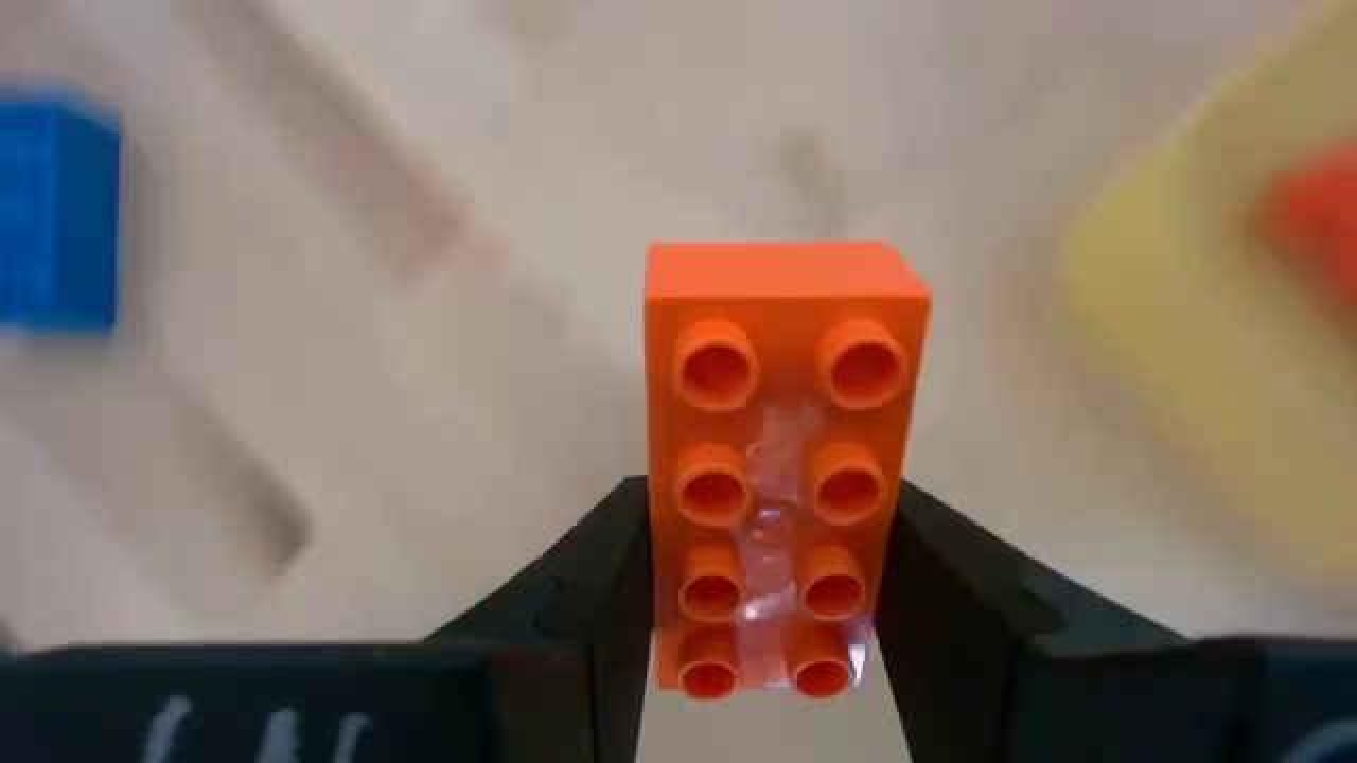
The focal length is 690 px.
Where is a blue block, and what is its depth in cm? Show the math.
Location: (58, 134)
Opposite edges: (60, 94), (60, 329)
Apparent span = 329 − 94 = 235 px
Real span ≈ 6.4 cm
Depth = focal length × real span ÷ apparent span = 690 × 6.4 ÷ 235 = 18.8 cm
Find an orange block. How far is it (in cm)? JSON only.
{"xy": [785, 321], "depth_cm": 7.8}
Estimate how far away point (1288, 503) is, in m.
0.168
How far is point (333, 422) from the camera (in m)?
0.195
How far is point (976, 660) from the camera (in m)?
0.066
